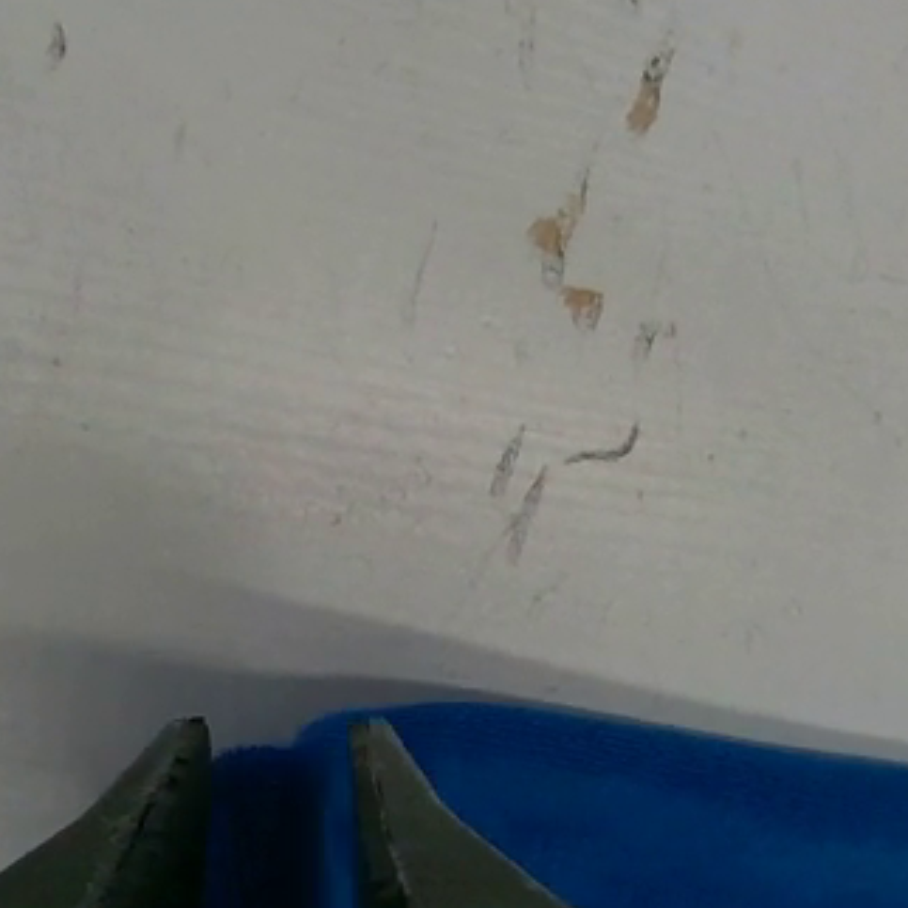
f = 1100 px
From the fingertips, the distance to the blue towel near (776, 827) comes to 121 mm.
